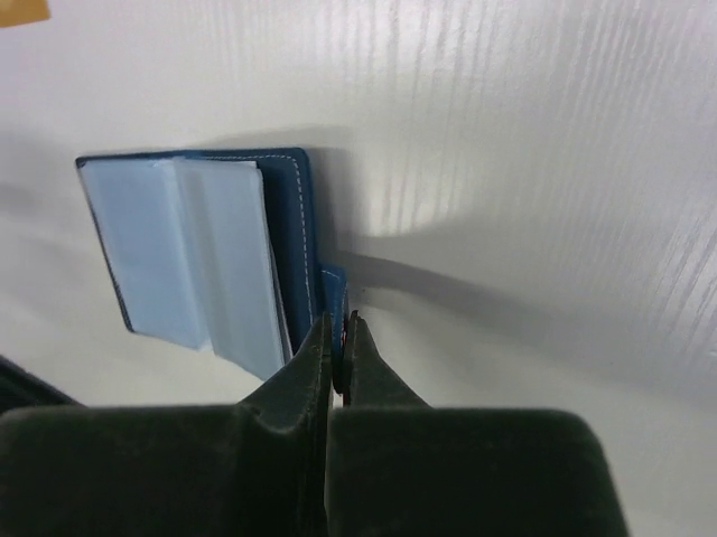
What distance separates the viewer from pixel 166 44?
0.179 meters

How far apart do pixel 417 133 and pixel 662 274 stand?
3.32 inches

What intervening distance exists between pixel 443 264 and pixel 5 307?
371 millimetres

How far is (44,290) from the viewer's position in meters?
0.307

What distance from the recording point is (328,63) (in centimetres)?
14.9

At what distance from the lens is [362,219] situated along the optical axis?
0.541 feet

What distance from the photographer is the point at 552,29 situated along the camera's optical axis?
4.58 inches

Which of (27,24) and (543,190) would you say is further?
(27,24)

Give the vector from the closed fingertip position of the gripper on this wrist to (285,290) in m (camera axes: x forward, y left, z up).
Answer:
(0.026, 0.024, 0.012)

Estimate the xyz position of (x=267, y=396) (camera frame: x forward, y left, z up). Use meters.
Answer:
(0.084, 0.018, -0.024)

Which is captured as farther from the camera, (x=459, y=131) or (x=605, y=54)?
(x=459, y=131)

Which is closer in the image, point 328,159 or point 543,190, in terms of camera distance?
point 543,190

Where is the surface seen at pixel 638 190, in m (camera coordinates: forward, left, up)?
(0.121, -0.077, 0.022)

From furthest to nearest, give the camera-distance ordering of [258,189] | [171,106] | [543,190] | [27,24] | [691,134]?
[27,24]
[171,106]
[258,189]
[543,190]
[691,134]

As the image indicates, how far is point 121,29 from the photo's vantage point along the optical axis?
0.614 feet

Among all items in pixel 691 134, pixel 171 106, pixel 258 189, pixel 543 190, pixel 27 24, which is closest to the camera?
pixel 691 134

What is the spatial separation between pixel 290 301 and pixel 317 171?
52mm

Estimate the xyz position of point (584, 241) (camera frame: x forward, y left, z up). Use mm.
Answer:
(132, -67, 9)

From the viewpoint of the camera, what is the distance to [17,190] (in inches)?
10.82

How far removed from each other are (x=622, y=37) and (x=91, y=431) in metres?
0.136

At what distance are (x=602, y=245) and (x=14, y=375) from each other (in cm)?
47.2

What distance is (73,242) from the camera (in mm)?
266

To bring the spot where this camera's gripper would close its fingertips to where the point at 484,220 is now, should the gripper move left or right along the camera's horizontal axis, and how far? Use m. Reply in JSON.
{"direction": "right", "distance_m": 0.046}

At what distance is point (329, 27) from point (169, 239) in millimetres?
119

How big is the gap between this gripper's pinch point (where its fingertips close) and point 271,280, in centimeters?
4.0

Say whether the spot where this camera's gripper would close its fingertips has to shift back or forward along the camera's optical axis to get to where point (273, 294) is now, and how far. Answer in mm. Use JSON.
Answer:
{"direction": "forward", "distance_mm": 24}

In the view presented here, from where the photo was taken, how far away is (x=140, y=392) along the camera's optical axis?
0.963ft
